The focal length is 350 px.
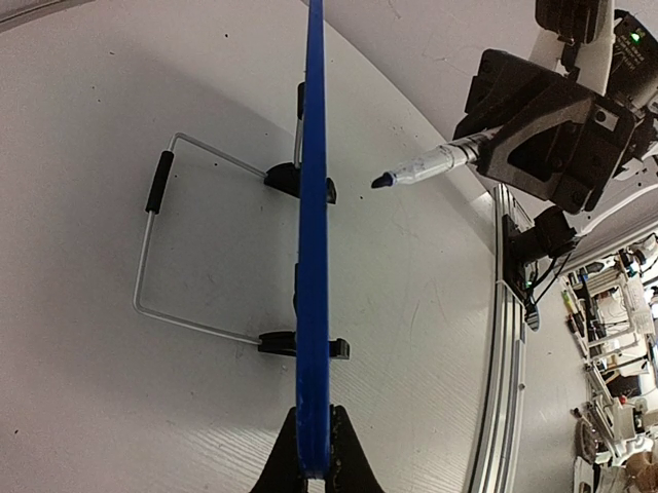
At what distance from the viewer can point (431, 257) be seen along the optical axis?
454mm

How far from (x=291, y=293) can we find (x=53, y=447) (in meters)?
0.22

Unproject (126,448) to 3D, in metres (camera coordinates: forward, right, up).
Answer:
(0.168, -0.121, -0.130)

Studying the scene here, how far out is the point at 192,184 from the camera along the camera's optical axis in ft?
0.92

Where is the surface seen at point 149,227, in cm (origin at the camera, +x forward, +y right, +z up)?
(23.9, -12.7, 1.0)

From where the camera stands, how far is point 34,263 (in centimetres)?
17.7

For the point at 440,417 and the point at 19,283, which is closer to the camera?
the point at 19,283

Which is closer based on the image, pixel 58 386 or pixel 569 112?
pixel 569 112

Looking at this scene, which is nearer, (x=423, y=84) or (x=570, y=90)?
(x=570, y=90)

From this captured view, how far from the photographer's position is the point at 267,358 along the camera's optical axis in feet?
0.84

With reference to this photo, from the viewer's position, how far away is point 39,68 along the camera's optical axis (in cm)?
22.1

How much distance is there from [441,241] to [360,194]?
15.8 centimetres

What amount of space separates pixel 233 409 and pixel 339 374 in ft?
0.34

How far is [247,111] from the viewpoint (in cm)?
35.7

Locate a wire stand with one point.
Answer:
(159, 183)

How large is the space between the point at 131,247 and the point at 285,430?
20.1cm

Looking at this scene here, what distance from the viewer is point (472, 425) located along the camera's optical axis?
365 millimetres

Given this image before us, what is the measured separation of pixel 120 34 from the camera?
0.29 m
